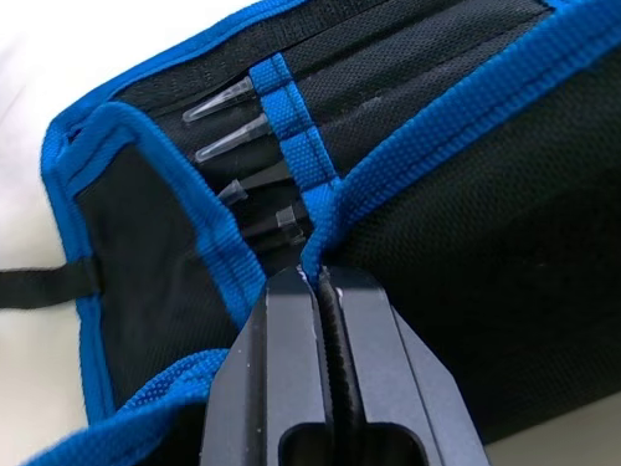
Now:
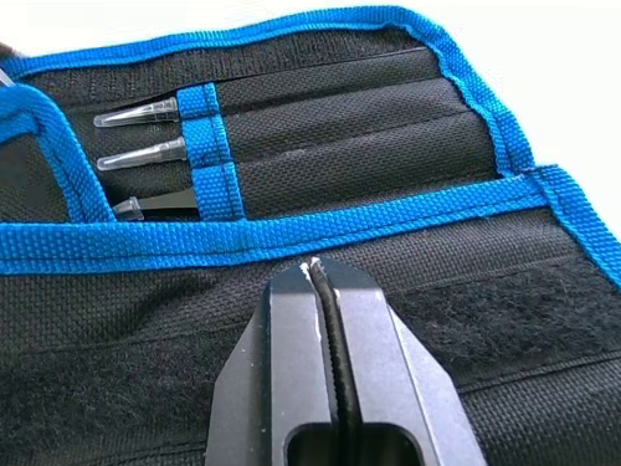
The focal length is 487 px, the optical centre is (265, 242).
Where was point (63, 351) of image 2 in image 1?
hidden
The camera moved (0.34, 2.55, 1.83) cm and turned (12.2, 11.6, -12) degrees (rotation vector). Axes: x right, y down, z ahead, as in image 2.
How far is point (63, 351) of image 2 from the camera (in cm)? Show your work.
Match in image 1: hidden, so can't triangulate
Estimated depth: about 10.1 cm
